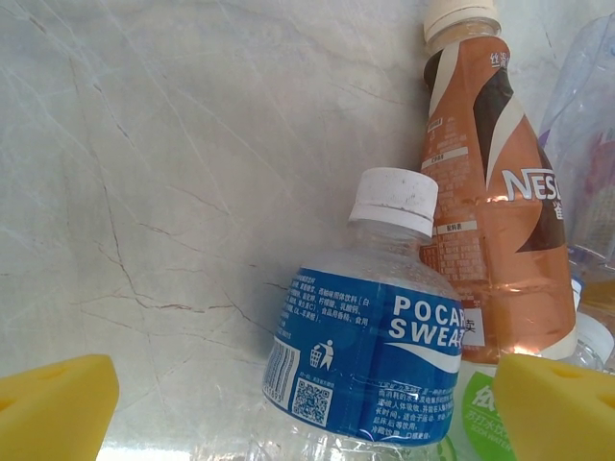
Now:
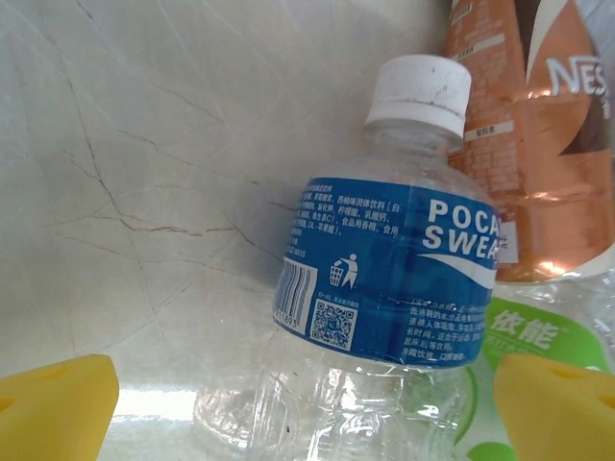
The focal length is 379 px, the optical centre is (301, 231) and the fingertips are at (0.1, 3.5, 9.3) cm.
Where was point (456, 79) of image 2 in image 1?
[423, 188]
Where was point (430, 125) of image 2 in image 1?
[401, 227]
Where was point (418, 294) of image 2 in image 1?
[385, 378]
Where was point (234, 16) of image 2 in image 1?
[242, 129]
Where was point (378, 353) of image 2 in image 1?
[350, 430]
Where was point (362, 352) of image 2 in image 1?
[336, 429]
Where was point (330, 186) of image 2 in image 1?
[313, 279]
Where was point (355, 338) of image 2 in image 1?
[330, 415]
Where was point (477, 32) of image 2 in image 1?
[446, 142]
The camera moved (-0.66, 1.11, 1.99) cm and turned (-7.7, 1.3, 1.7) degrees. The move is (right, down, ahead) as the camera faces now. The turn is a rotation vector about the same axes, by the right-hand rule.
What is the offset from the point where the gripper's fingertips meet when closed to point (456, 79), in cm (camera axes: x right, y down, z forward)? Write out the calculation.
Match in image 1: (423, 188)
Lens distortion: small
With the camera's turn undone = (423, 188) rotated by (7.7, -1.3, -1.7) degrees = (414, 132)
Parallax in y = 132 - 79 = 53 px
Pixels from centre = 132 - 231 = -99 px
Depth = (focal length · move down - pixels from centre · move ahead) / parallax = (379 · 1.11 - (-99) · 1.99) / 53 = (420.69 - (-197.01)) / 53 = 617.7 / 53 = 11.7 cm
Right of the camera = (x - centre x) · depth / focal length = (456 - 301) · 11.7 / 379 = 4.8 cm
Down from the camera = (y - centre y) · depth / focal length = (79 - 231) · 11.7 / 379 = -4.7 cm
From the fingertips = (right, down, depth) - fingertips = (4.8, -4.7, 11.7) - (0.1, 3.5, 9.3) = (4.7, -8.2, 2.4) cm
Between the fingers? no
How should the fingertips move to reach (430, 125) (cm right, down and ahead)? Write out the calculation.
Match in image 1: (401, 227)
Lens distortion: small
With the camera's turn undone = (401, 227) rotated by (7.7, -1.3, -1.7) degrees = (392, 173)
Parallax in y = 173 - 125 = 48 px
Pixels from centre = 173 - 231 = -58 px
Depth = (focal length · move down - pixels from centre · move ahead) / parallax = (379 · 1.11 - (-58) · 1.99) / 48 = (420.69 - (-115.42)) / 48 = 536.11 / 48 = 11.2 cm
Right of the camera = (x - centre x) · depth / focal length = (430 - 301) · 11.2 / 379 = 3.8 cm
Down from the camera = (y - centre y) · depth / focal length = (125 - 231) · 11.2 / 379 = -3.1 cm
From the fingertips = (right, down, depth) - fingertips = (3.8, -3.1, 11.2) - (0.1, 3.5, 9.3) = (3.7, -6.6, 1.9) cm
Between the fingers? no
